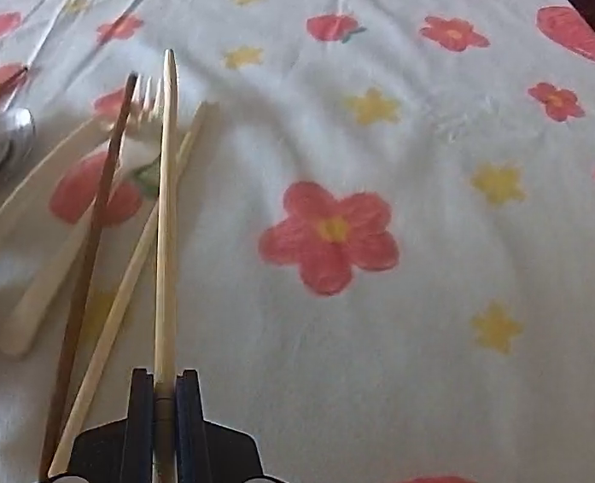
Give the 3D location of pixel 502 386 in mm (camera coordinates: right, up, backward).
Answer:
(75, -50, -173)

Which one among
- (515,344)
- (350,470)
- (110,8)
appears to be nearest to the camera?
(350,470)

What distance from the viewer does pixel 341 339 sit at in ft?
0.608

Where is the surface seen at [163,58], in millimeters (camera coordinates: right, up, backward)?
(-76, 110, -294)

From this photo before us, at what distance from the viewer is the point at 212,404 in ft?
0.557

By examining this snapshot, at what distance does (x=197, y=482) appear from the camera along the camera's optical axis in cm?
7.4

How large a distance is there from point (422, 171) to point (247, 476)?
0.184m

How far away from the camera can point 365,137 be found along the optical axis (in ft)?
0.816

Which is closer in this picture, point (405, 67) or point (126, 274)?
point (126, 274)

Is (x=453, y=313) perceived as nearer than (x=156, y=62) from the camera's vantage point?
Yes

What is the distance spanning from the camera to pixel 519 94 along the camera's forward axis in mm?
274

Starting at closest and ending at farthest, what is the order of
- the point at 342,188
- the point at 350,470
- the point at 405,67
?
the point at 350,470
the point at 342,188
the point at 405,67

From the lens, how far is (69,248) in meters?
0.203

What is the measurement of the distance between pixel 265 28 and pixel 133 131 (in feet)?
0.392

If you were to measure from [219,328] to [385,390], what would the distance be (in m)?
0.063

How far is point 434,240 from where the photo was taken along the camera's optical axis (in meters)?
0.212

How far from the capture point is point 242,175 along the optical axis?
0.767 feet

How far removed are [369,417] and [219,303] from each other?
6.9 cm

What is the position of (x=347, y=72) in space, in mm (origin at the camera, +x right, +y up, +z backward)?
(30, 92, -282)

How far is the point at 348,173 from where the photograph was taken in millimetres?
234

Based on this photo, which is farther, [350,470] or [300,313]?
[300,313]

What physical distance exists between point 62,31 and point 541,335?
349 millimetres

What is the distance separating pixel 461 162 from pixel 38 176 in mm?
200
